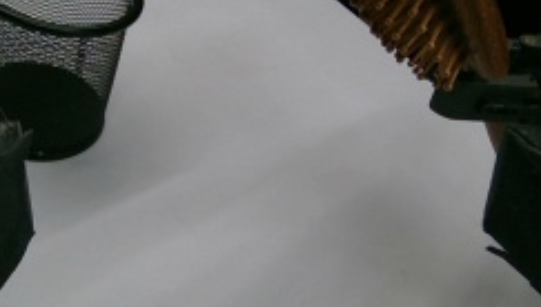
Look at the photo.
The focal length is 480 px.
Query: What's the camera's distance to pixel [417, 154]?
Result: Roughly 45.0 centimeters.
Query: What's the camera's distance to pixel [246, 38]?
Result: Roughly 45.9 centimeters.
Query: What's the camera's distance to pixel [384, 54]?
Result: Roughly 56.2 centimeters.
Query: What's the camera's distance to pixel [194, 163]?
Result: Roughly 32.5 centimeters.
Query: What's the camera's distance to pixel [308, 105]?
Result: Roughly 42.8 centimeters.
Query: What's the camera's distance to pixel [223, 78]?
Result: Roughly 40.3 centimeters.
